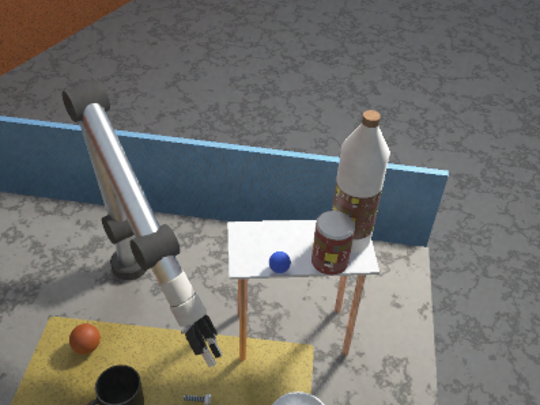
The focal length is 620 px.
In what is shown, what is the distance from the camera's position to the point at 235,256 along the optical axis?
1.235 metres

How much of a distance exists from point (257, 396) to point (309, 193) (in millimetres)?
573

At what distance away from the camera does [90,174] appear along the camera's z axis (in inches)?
69.66

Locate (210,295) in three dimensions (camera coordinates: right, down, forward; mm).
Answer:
(-147, 229, 1545)

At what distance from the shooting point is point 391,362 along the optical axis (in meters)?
1.429

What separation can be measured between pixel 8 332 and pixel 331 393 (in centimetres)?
74.6

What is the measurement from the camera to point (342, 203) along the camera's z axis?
117.3 cm

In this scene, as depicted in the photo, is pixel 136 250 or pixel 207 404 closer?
pixel 136 250

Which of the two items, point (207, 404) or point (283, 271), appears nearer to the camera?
point (283, 271)

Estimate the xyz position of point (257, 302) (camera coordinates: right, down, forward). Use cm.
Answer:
(-3.0, 24.5, 153.5)

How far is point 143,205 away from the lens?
1.263 m

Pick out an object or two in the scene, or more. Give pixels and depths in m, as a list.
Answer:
- ball (85, 339): 1.375 m
- mug (117, 392): 1.350 m
- can (332, 242): 1.139 m

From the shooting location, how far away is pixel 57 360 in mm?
1403

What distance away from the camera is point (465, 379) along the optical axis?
2.413 meters

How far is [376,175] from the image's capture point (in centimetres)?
111.1

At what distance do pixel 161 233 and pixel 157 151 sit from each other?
0.475 m

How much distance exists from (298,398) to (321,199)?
0.569 meters
